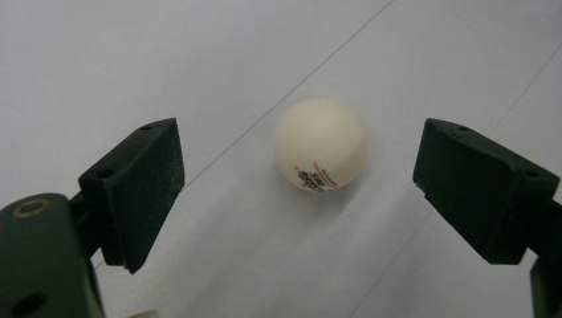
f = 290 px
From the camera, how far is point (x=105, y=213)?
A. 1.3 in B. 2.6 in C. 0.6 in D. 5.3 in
B.

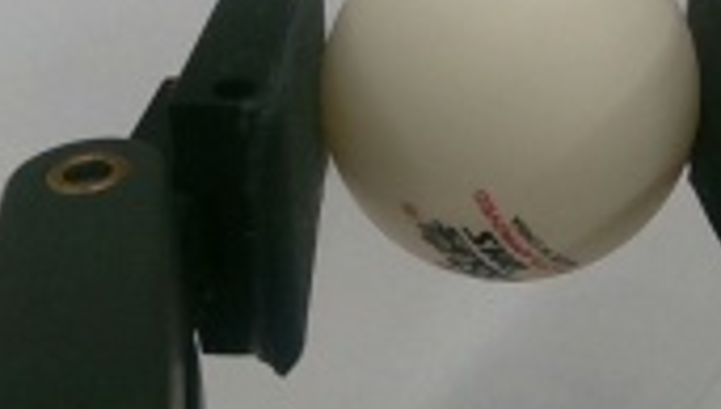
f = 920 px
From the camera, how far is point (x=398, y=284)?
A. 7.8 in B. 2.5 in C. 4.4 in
A.

